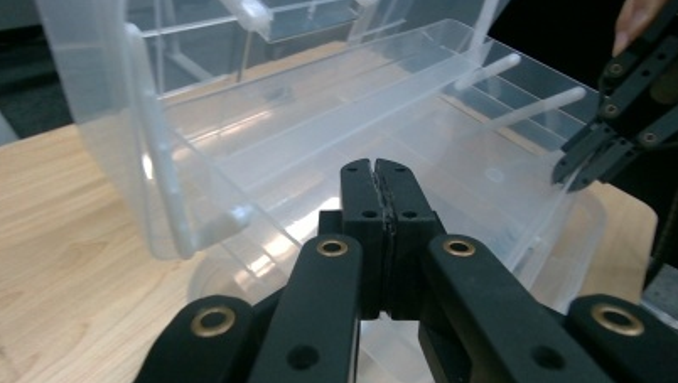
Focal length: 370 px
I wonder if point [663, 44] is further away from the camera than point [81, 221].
nope
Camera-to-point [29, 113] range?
roughly 136 cm
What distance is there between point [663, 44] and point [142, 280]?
roughly 39 cm
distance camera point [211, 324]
roughly 6 cm
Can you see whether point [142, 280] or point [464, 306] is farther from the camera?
point [142, 280]
